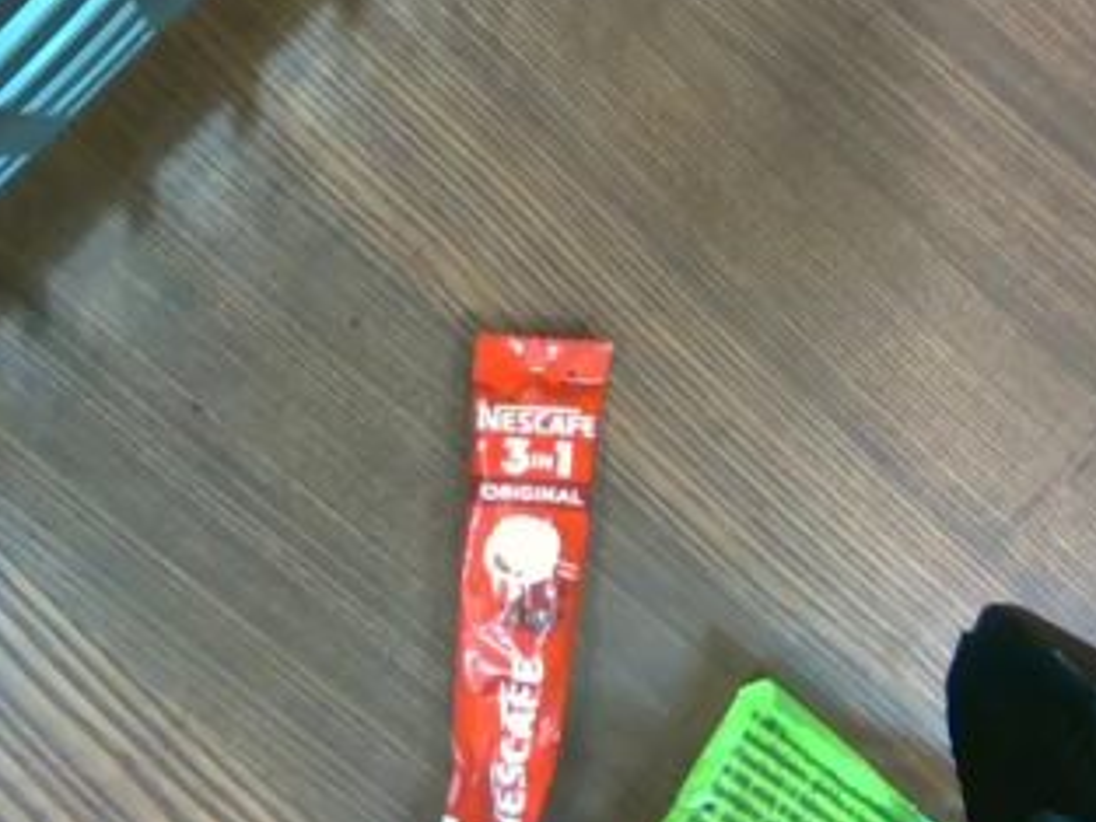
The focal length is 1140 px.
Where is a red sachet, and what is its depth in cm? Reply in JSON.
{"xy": [540, 376], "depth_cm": 28.6}
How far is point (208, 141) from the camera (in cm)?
28.8
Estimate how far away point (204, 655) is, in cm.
29.0
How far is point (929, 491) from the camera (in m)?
0.297
